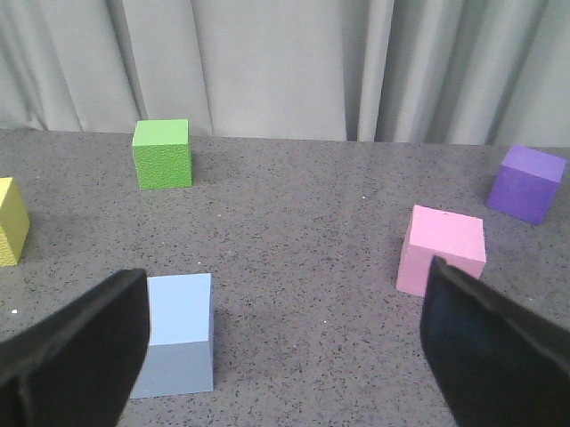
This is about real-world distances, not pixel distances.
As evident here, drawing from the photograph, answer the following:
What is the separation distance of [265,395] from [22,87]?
533 millimetres

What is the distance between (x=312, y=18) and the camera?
542mm

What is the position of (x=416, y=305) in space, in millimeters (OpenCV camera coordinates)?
(118, 101, 396)

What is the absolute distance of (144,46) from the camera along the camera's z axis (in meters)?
0.544

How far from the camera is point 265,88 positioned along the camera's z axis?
604 mm

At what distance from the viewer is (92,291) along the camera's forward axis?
0.286 feet

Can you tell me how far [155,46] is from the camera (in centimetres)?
54.5

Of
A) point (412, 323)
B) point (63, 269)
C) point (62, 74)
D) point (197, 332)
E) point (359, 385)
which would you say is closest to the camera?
point (197, 332)

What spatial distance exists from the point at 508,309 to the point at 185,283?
27.5 cm

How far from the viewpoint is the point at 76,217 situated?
47.7 centimetres

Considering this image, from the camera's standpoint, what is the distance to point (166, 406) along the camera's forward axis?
1.028ft

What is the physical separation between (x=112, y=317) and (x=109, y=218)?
42.4cm

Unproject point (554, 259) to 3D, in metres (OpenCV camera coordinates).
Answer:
(0.276, 0.068, 0.453)

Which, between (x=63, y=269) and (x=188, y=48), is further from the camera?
(x=188, y=48)

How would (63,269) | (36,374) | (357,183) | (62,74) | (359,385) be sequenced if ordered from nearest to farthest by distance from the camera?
(36,374), (359,385), (63,269), (357,183), (62,74)

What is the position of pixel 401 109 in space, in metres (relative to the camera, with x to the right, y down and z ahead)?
(0.169, -0.123, 0.641)

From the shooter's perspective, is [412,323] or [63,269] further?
[63,269]

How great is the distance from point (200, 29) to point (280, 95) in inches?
5.23

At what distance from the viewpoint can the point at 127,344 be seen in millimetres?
91

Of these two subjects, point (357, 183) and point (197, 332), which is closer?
point (197, 332)

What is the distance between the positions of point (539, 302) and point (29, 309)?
0.453 m

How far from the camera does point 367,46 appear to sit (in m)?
0.576

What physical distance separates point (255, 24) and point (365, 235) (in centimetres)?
30.2
